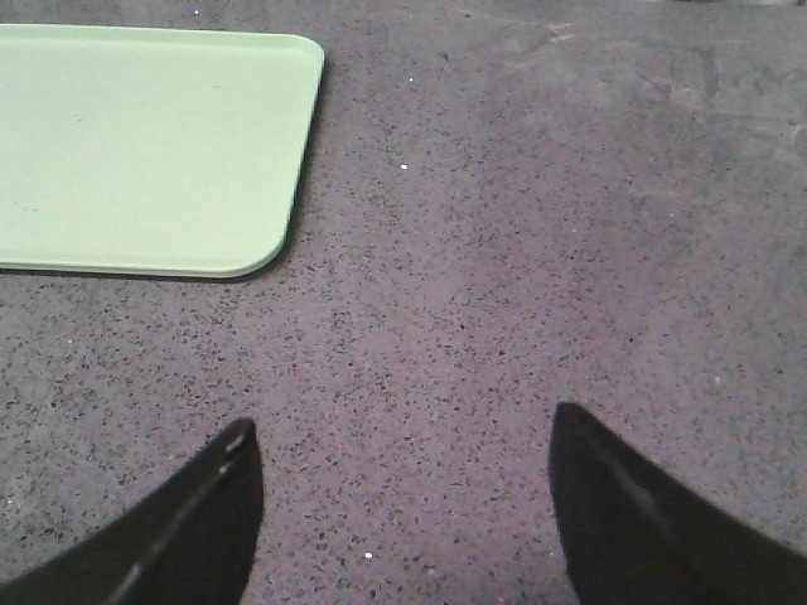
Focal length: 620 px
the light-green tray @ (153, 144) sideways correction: left: 181 millimetres
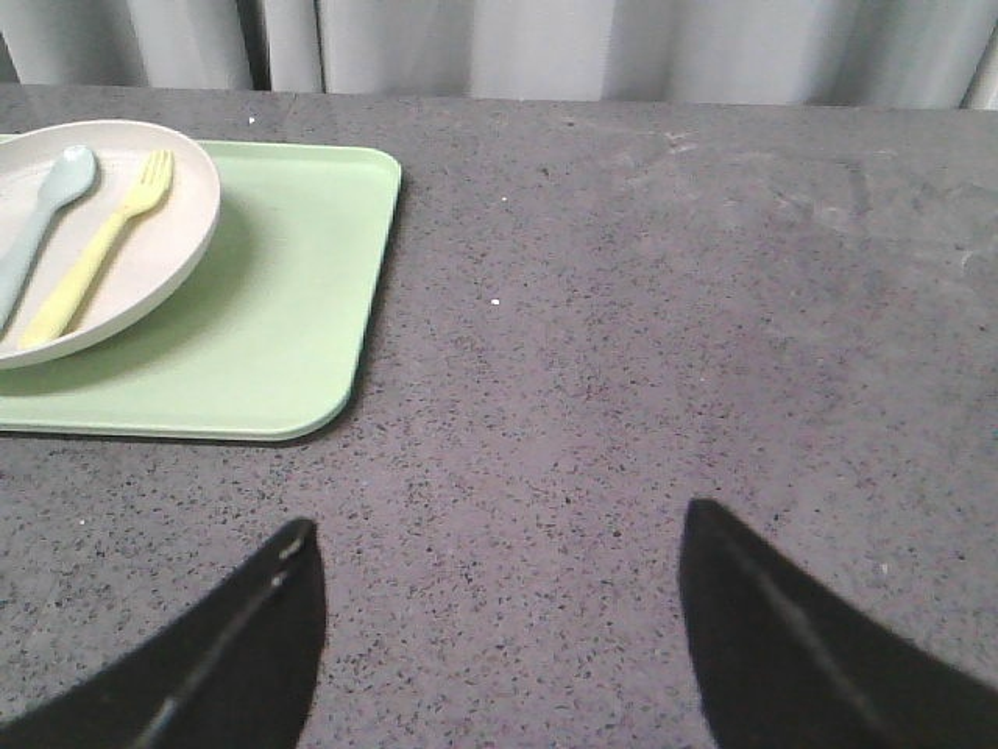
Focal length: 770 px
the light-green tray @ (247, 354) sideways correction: left: 138 millimetres
